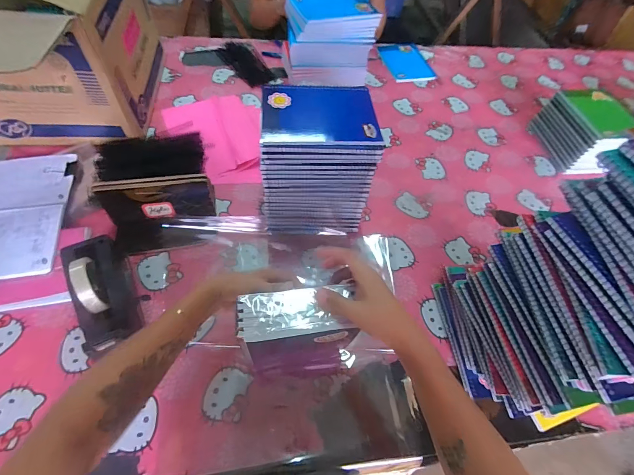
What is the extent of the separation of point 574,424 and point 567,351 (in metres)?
0.280

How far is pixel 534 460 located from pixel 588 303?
140.7cm

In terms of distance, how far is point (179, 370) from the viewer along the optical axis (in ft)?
1.775

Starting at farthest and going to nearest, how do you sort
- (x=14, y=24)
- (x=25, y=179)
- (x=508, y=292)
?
(x=25, y=179)
(x=14, y=24)
(x=508, y=292)

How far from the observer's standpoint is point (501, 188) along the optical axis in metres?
0.838

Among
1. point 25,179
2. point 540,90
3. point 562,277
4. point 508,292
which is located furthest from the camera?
point 540,90

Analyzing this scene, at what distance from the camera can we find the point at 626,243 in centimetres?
30.1

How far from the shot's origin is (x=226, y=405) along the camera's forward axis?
518 mm

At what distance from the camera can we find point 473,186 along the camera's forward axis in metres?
0.837

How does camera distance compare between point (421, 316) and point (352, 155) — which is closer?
point (352, 155)

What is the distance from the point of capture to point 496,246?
1.562 feet

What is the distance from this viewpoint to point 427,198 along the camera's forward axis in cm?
80.0

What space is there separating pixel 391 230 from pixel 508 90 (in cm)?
76.6

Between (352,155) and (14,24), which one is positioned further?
(14,24)

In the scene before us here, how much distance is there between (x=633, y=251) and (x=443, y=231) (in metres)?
0.449

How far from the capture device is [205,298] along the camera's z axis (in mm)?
439

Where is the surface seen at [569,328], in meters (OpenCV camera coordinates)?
(0.279, 0.100, 0.354)

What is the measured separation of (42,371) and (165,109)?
677mm

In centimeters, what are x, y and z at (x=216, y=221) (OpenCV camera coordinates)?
(-22.1, -3.5, 70.6)

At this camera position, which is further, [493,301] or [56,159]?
[56,159]

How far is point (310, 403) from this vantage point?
53.3cm

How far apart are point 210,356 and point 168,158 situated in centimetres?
50.9

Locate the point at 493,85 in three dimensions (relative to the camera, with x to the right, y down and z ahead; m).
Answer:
(0.597, -0.514, 1.089)
